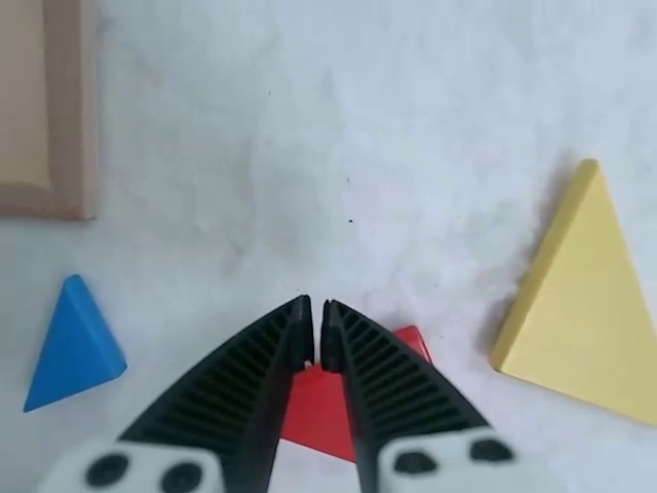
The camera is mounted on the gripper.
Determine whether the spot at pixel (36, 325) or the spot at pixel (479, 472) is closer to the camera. the spot at pixel (479, 472)
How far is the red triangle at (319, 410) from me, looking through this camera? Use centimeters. 15.4cm
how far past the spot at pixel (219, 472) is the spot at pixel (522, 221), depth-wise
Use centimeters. 7.2cm
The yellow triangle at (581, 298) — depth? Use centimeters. 13.9cm
